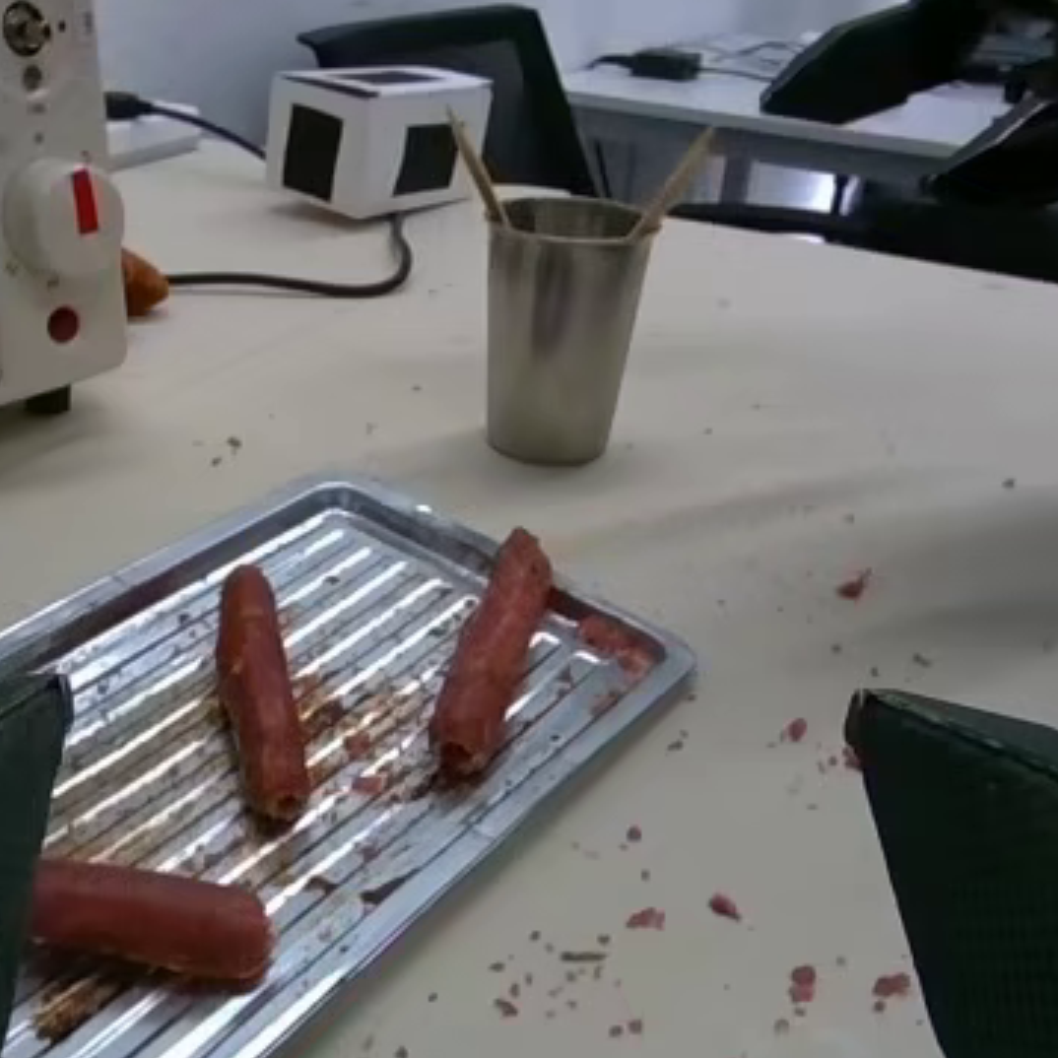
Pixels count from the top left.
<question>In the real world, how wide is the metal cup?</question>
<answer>5.4 cm</answer>
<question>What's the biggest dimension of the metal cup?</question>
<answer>9.8 cm</answer>
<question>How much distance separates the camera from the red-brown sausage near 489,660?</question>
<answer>30.0 cm</answer>
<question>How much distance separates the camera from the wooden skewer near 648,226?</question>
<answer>40.6 cm</answer>
